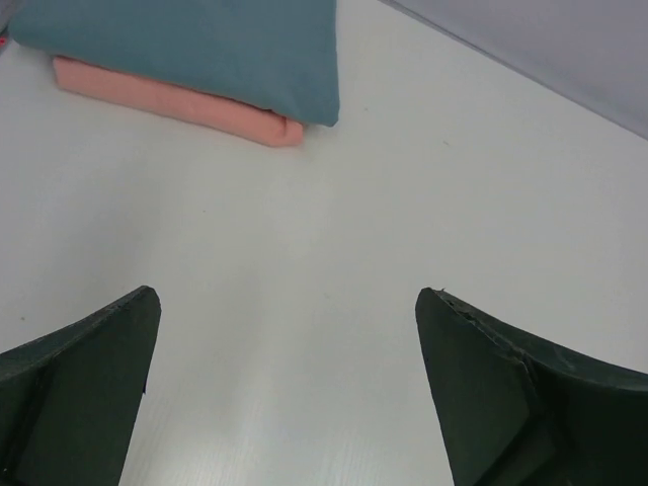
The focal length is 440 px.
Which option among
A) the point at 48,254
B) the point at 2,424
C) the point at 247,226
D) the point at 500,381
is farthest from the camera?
the point at 247,226

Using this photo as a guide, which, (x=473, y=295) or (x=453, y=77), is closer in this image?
(x=473, y=295)

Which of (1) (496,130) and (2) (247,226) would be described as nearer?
(2) (247,226)

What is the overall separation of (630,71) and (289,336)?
0.60m

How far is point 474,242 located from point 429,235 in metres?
0.06

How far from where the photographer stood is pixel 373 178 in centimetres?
47.0

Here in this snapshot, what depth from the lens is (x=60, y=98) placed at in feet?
1.24

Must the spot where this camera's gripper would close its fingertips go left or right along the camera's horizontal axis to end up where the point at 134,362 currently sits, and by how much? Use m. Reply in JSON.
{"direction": "left", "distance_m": 0.043}

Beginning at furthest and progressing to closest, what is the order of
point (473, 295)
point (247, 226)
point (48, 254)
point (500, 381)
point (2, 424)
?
point (473, 295) > point (247, 226) > point (48, 254) > point (500, 381) > point (2, 424)

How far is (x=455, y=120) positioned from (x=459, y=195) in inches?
4.14

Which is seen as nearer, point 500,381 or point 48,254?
point 500,381

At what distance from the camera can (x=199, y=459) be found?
0.32 meters

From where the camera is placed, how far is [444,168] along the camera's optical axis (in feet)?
1.68

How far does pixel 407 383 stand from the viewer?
0.40 meters

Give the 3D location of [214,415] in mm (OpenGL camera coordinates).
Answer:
(-86, -135, -337)

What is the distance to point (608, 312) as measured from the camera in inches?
20.70

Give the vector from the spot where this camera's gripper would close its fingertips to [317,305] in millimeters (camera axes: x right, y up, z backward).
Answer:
(4, -38, -249)

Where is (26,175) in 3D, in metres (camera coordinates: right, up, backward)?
(-0.245, 0.055, -0.345)

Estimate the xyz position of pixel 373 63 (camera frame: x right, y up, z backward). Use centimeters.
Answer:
(5.9, 21.8, -53.2)

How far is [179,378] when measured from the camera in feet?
1.10

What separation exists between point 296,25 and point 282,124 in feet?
0.35

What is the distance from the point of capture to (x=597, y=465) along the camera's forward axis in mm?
66

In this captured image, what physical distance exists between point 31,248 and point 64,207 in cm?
4.1

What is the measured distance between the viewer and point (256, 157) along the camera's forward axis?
1.404ft

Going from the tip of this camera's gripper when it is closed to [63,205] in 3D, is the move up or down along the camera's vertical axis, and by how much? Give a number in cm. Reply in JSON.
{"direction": "up", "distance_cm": 5.0}

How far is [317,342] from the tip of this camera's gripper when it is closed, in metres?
0.25

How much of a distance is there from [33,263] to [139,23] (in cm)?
22.3
